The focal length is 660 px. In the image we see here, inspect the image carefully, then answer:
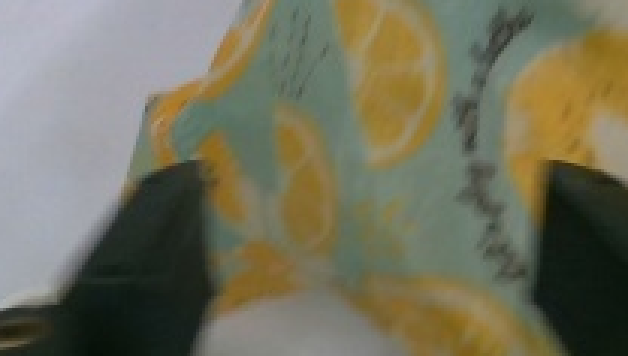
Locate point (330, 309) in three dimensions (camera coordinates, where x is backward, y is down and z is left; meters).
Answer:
(-0.306, 0.061, -0.008)

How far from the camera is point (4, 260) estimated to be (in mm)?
307

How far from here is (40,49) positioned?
1.214 ft

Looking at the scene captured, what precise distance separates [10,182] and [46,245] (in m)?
0.04

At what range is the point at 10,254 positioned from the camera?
309mm

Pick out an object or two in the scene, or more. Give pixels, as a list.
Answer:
- cloth (514, 34)

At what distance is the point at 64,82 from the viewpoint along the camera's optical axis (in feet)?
1.18

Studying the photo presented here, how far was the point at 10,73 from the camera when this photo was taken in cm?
36.0

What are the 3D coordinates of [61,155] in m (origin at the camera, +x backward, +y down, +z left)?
(-0.338, -0.012, 0.131)

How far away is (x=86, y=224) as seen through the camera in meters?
0.32

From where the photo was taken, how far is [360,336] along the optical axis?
0.30 metres

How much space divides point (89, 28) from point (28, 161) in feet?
0.30

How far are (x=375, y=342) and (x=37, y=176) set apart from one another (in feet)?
0.61

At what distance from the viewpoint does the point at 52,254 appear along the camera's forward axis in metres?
0.31
